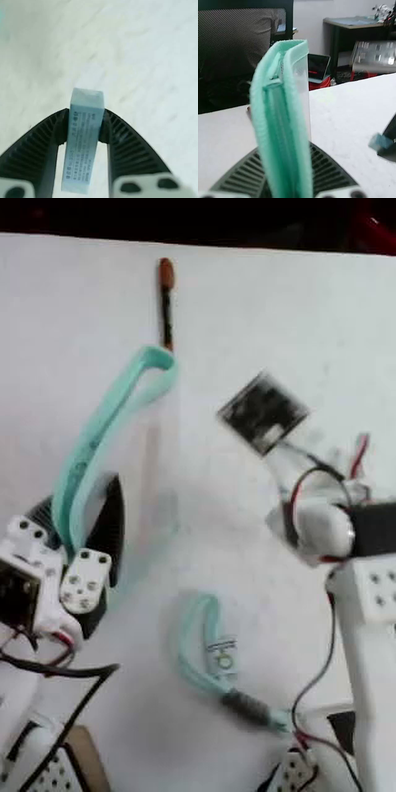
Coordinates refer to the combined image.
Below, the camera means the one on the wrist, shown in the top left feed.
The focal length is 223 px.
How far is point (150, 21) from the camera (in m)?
0.241
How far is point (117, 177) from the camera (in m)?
0.083
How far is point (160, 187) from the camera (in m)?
0.075
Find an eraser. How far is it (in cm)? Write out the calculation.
Pixel: (83, 137)
Endpoints: (67, 139), (97, 143)
Apparent size = √((97 − 67)² + (143 − 139)²) = 30 px
True size ≈ 1.7 cm
Depth = focal length × true size ÷ apparent size = 223 × 1.7 ÷ 30 = 12.6 cm
